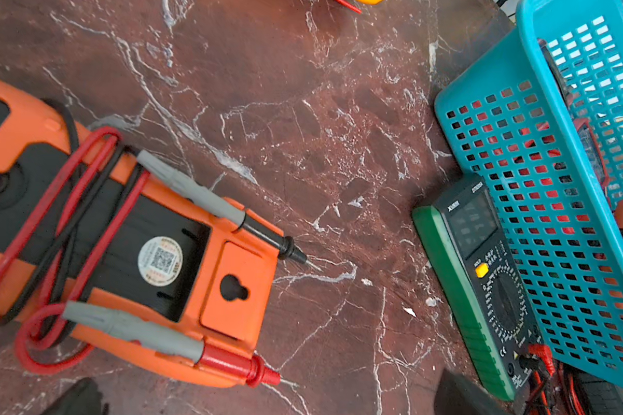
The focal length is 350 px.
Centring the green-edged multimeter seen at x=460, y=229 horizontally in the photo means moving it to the left.
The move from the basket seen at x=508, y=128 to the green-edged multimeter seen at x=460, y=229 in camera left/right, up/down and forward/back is 37 mm left, 79 mm down and 6 mm forward.
